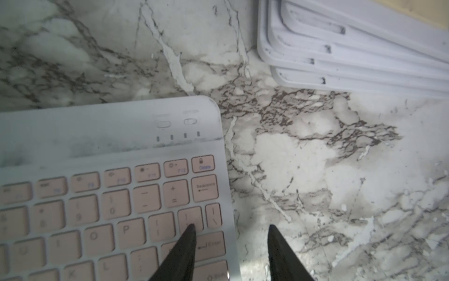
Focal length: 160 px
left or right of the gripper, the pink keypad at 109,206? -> Left.
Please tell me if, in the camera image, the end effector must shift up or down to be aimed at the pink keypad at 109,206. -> Up.
